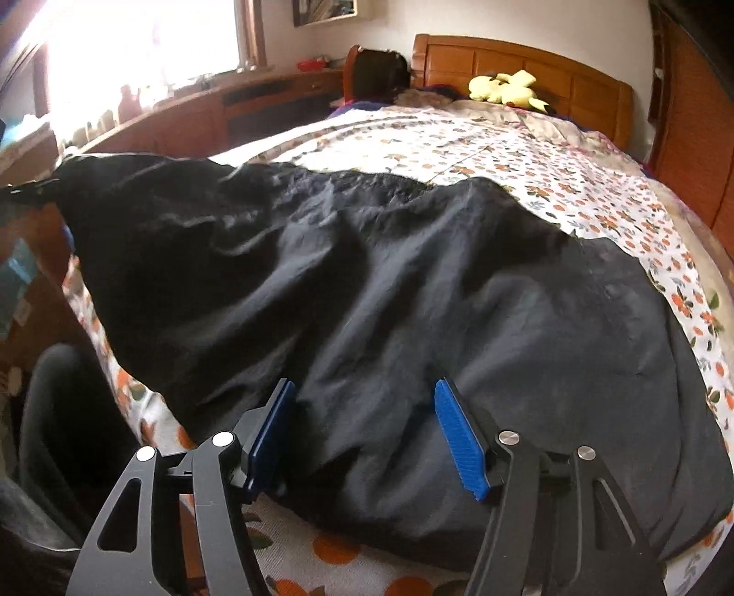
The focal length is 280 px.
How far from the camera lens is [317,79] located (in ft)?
4.323

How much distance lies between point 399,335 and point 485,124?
45.03 inches

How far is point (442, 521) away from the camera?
0.086m

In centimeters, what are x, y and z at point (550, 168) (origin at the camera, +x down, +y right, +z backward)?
(-34.3, 43.8, -50.2)

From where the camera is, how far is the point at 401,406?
0.403ft

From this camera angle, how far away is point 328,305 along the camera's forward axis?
16.3cm

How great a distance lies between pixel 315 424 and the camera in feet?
0.396

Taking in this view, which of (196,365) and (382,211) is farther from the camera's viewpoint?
(382,211)

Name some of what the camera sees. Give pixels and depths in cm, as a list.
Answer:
- wooden counter (193, 118): 85.5 cm
- garment (390, 284): 16.1 cm

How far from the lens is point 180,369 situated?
12.6cm

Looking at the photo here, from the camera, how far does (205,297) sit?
154 millimetres

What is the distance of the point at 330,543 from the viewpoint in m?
0.097

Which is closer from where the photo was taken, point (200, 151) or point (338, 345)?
point (338, 345)

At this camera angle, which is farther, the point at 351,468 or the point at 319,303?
the point at 319,303

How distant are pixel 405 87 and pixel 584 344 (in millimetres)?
1954

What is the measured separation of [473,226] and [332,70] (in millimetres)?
1986

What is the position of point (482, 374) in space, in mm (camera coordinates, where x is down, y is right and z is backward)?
(30, 55, -125)

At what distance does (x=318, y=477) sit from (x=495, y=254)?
167 millimetres
